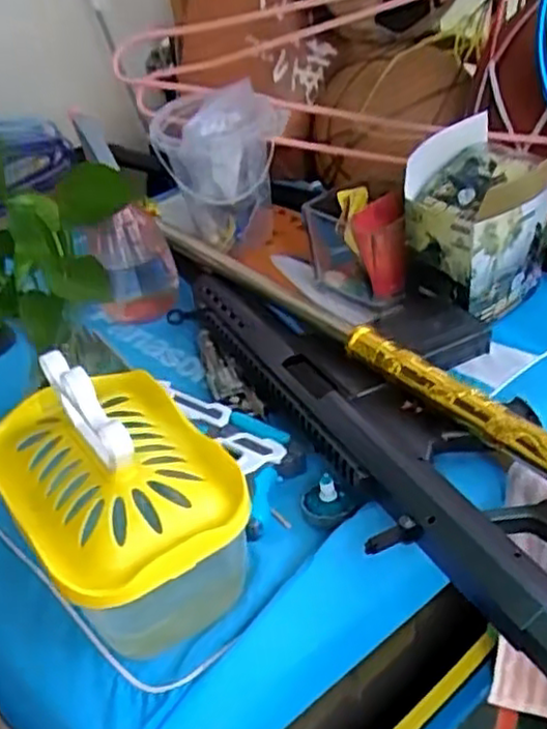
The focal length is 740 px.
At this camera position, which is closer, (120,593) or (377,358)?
(120,593)

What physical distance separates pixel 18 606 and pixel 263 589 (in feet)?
0.608

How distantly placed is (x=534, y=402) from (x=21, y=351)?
1.600 ft

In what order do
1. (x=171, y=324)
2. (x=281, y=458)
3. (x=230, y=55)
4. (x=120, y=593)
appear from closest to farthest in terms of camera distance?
1. (x=120, y=593)
2. (x=281, y=458)
3. (x=171, y=324)
4. (x=230, y=55)

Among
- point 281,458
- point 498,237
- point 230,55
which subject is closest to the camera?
point 281,458

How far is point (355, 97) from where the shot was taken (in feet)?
3.044

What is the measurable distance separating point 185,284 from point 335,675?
0.452 meters

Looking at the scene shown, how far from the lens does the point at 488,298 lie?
672 millimetres

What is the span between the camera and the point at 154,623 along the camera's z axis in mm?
474

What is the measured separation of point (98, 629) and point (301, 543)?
149mm

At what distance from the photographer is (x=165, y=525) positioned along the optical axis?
42.2 centimetres

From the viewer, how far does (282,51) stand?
0.920 metres

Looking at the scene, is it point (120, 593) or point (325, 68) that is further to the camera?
point (325, 68)

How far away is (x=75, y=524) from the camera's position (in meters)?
0.425

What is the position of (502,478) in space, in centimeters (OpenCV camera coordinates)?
(17.8, 8.9, 55.6)

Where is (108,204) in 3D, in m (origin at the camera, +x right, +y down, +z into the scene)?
(-0.108, -0.103, 0.507)

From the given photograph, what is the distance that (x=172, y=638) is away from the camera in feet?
1.545

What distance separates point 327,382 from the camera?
1.928 feet

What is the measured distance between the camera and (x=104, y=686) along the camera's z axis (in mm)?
456

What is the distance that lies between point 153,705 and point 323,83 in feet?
2.528

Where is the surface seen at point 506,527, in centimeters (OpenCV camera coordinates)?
(15.2, 10.7, 46.5)

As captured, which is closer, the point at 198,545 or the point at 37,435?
the point at 198,545

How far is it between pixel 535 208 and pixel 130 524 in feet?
1.427
